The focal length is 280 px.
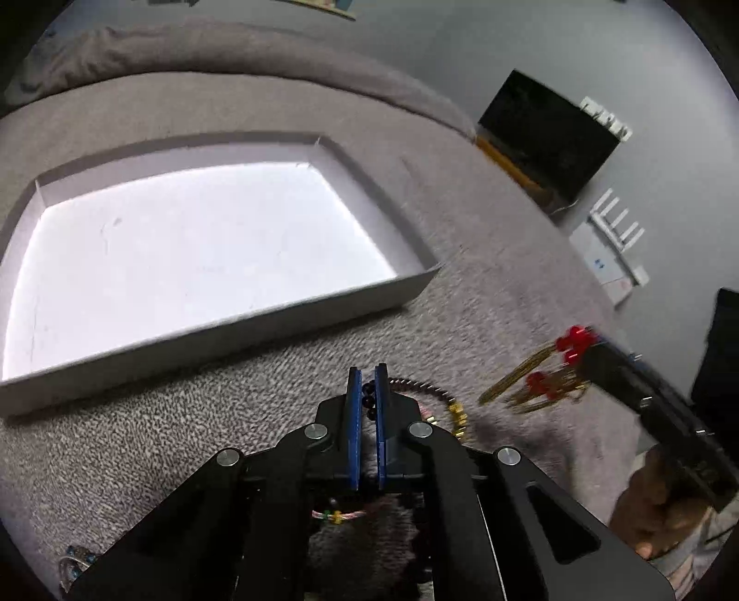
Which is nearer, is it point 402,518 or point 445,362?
point 402,518

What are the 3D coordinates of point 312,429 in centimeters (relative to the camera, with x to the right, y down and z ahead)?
(-1.7, 3.7, 7.9)

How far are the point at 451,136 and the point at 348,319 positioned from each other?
71.2 centimetres

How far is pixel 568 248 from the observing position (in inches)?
20.17

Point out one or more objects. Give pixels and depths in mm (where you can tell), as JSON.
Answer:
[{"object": "dark beaded bracelet", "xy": [418, 384]}, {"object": "shallow white box", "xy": [221, 323], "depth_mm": 95}]

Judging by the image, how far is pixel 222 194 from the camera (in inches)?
7.52

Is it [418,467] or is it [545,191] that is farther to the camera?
[545,191]

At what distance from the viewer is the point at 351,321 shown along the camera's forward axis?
0.559 ft

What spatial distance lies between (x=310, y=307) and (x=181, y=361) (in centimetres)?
6.2

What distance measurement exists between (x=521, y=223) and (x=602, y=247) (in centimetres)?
88.6

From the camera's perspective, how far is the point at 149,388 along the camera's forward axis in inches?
3.90

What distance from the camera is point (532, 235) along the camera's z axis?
430 mm

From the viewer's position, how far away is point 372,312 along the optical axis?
169 millimetres

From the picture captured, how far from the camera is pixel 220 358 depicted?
0.122 m

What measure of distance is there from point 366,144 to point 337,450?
39.6 centimetres

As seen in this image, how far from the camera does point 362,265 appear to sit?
0.661ft

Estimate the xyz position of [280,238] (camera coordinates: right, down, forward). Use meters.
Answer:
(-0.063, -0.047, 0.188)
